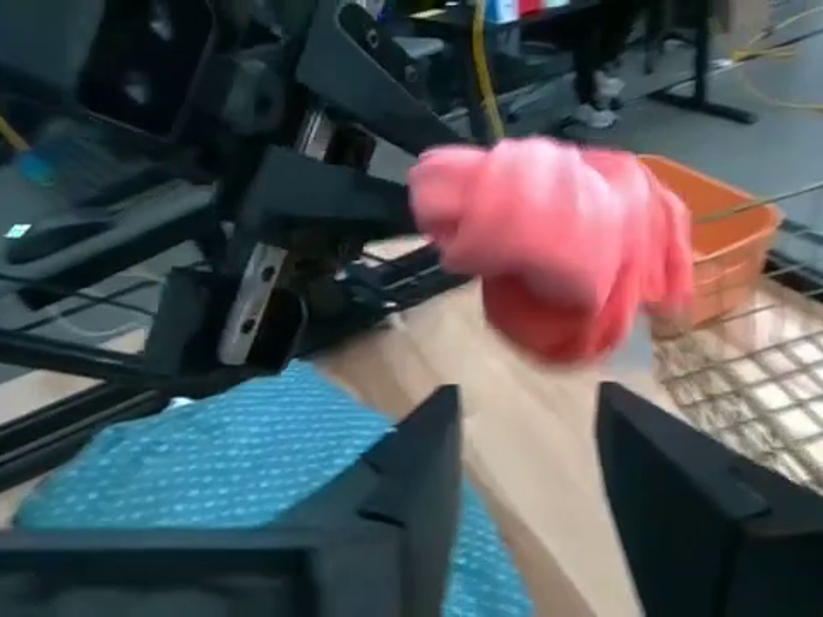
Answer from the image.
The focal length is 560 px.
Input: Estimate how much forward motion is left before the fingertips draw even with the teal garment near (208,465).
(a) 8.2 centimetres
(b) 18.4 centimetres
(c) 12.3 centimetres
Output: b
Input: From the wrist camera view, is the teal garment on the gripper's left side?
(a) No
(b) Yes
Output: b
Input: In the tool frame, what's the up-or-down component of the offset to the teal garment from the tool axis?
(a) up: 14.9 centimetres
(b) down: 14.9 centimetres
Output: b
